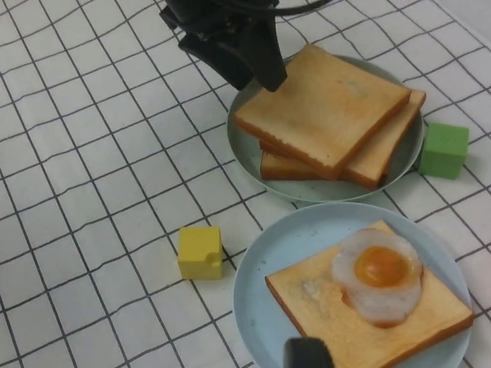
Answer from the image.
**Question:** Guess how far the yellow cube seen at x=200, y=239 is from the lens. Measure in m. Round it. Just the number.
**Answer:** 0.50

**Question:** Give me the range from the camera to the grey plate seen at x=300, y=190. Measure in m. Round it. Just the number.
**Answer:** 0.55

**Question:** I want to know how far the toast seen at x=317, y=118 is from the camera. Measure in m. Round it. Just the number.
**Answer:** 0.53

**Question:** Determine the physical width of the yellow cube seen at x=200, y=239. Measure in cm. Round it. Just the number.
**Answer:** 4

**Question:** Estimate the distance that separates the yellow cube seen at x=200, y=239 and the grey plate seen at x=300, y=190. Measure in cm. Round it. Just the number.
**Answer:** 12

